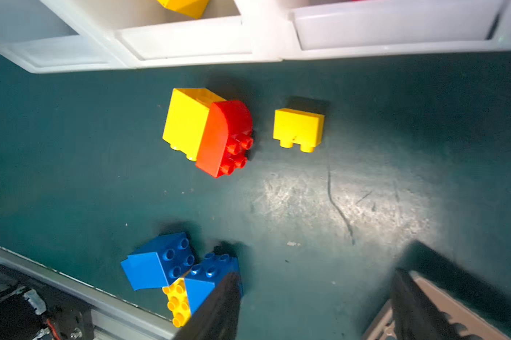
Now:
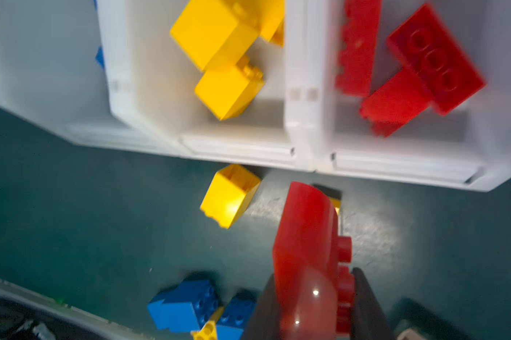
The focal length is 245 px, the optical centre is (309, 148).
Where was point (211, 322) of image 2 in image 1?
[183, 277]
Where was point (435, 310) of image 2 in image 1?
[456, 257]
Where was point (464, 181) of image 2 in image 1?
[487, 35]
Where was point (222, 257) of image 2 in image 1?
[196, 204]
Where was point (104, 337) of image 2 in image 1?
[91, 305]
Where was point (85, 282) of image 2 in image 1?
[69, 244]
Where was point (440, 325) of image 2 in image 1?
[464, 278]
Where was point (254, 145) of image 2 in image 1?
[201, 27]
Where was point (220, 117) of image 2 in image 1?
[165, 5]
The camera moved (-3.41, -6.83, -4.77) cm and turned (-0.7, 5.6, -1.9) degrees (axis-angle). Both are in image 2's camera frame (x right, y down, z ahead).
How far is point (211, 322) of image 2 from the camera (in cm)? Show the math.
In image 1: (183, 277)
Lens distortion: small, but non-square pixels can throw off triangulation
Depth: about 25.6 cm
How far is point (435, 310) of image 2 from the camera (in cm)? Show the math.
In image 1: (456, 257)
Lens distortion: small, but non-square pixels can throw off triangulation
Depth: about 22.2 cm
